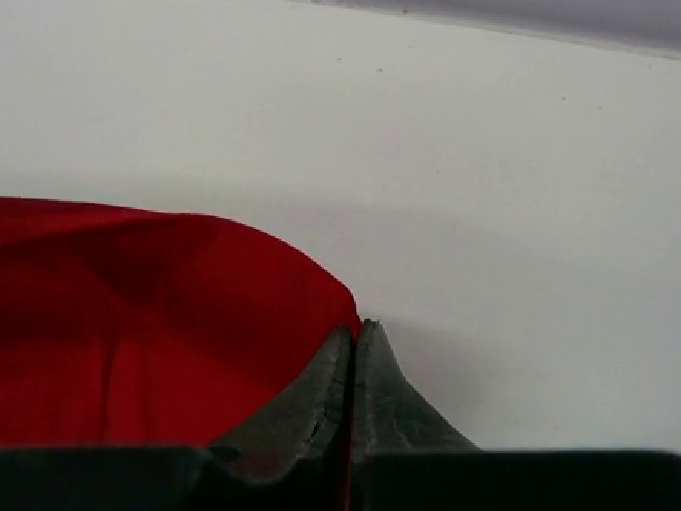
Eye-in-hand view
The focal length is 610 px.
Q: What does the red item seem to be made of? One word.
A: Fabric
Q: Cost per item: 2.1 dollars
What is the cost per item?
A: 2.1 dollars
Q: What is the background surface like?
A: It is a plain, whitish surface with a few small dark specks.
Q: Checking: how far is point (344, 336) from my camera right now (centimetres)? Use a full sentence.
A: Looking through the camera, point (344, 336) is about 13.4 cm away.
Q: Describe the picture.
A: A dark two-fingered gripper pinches the edge of a piece of red cloth against a pale, off-white surface.
